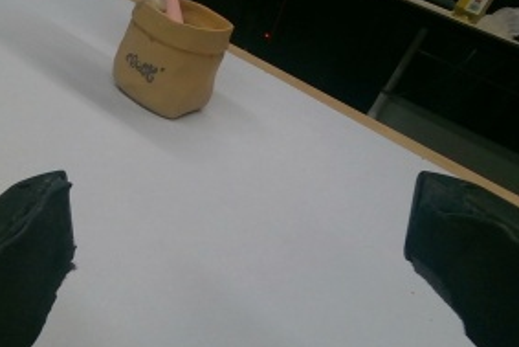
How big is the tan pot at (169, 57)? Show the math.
Real span ≈ 7.8 cm
Edges: (122, 37), (214, 73)
Apparent span = √((214 − 122)² + (73 − 37)²) = 99 px
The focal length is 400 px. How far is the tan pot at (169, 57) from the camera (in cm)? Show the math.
Distance = focal length × real span / apparent span = 400 × 7.8 / 99 = 31.5 cm
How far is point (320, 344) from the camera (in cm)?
18.9
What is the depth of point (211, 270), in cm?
20.8
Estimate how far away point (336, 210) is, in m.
0.288
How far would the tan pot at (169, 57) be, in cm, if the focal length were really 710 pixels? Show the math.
Distance = focal length × real span / apparent span = 710 × 7.8 / 99 = 55.9 cm
